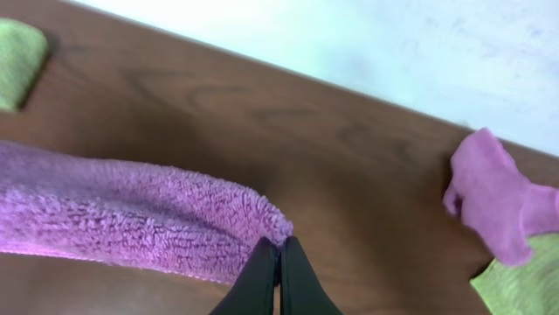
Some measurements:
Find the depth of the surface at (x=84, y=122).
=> Somewhere near 37.9 cm.
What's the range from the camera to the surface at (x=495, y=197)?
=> Somewhere near 36.7 cm.
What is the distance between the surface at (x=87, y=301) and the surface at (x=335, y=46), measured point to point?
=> Approximately 45.9 cm.
